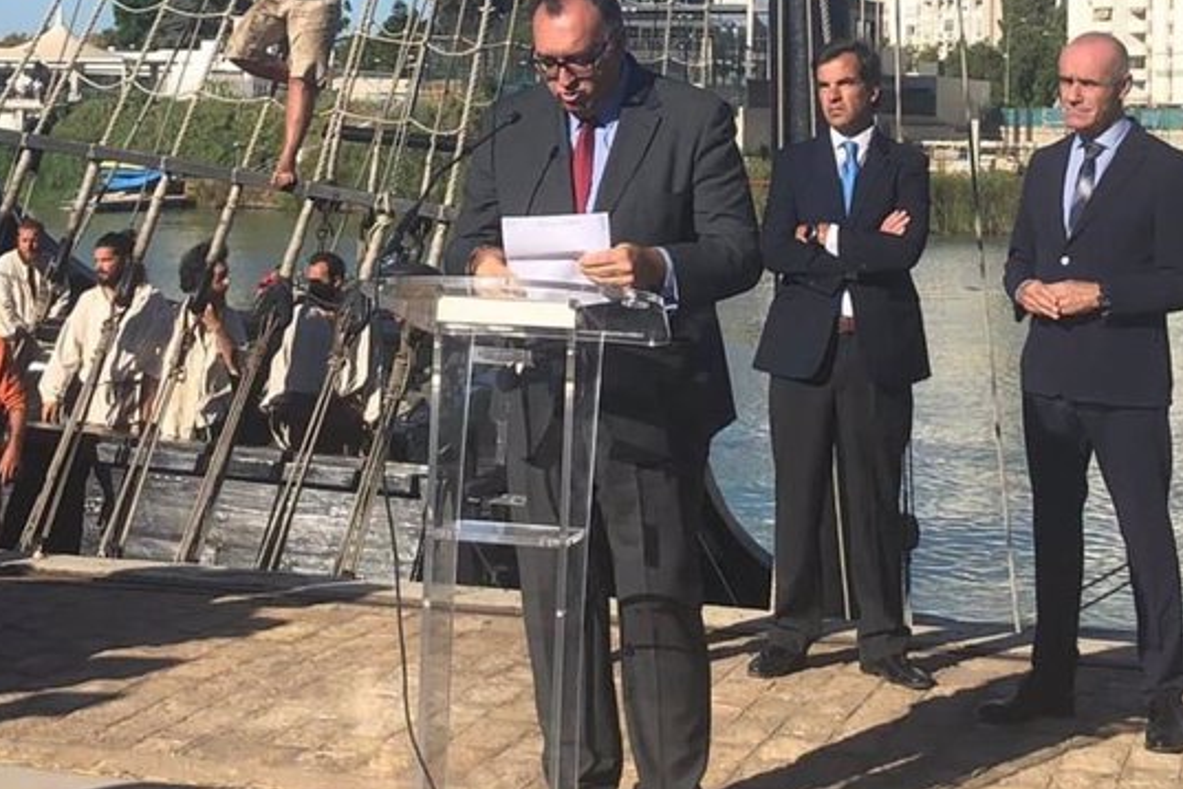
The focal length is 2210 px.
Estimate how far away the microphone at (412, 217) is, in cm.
385.7
